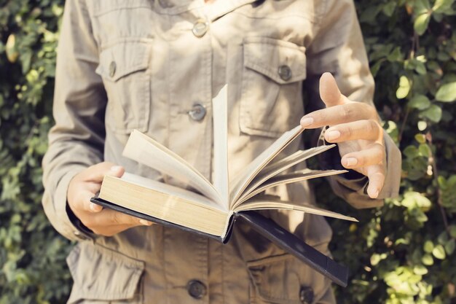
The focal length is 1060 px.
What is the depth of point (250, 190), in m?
1.16
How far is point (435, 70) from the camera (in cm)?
154.7
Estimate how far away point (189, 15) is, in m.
1.33
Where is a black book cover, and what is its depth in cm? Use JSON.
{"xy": [263, 230], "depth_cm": 115.2}
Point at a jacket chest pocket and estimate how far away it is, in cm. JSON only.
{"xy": [271, 86], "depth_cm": 132.7}
